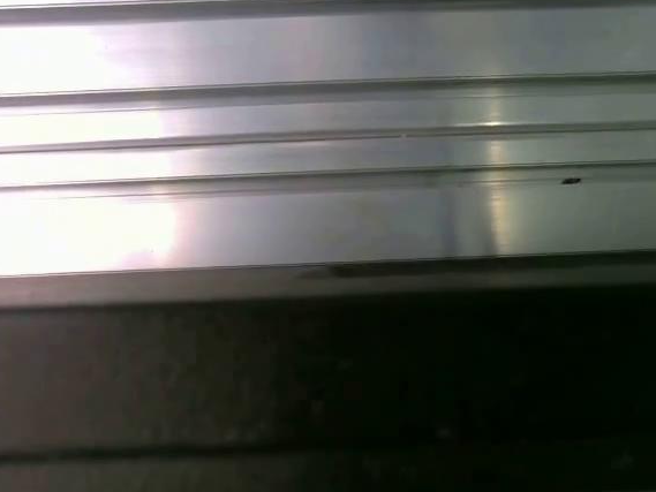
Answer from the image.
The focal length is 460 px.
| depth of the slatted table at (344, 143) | 20.6cm |
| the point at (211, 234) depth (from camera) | 21.7cm |
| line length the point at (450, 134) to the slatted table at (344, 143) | 4.9cm |
